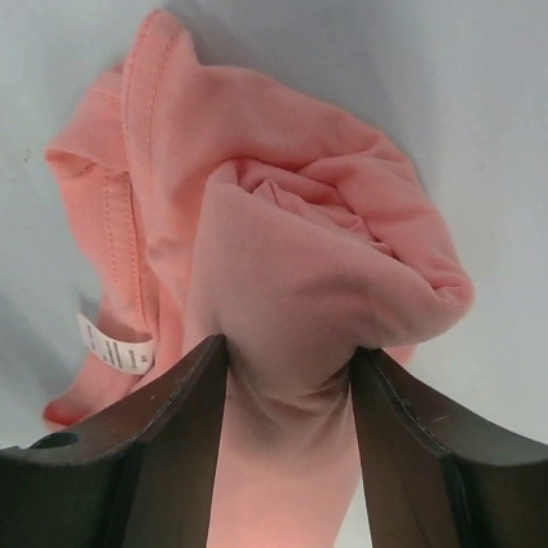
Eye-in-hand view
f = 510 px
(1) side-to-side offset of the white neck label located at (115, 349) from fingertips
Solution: left 7.6 cm
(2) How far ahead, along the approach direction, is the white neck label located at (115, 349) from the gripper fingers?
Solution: 3.8 cm
